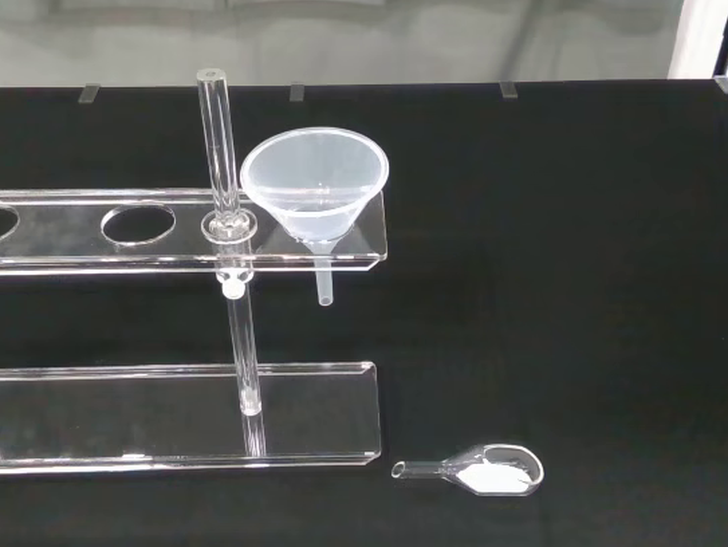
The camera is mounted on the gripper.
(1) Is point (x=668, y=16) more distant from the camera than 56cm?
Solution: yes
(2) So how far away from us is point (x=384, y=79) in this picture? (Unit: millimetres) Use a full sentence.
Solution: Relative to the camera, point (x=384, y=79) sits at a depth of 1214mm.
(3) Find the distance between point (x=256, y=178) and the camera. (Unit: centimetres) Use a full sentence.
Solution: In this image, the depth of point (x=256, y=178) is roughly 48.9cm.
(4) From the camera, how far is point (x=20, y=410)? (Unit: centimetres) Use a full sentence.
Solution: In this image, the depth of point (x=20, y=410) is roughly 63.1cm.
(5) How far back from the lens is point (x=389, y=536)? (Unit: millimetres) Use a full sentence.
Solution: The distance from the camera to point (x=389, y=536) is 555mm.
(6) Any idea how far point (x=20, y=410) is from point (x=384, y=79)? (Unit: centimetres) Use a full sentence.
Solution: The 3D distance between point (x=20, y=410) and point (x=384, y=79) comes to 76.2cm.
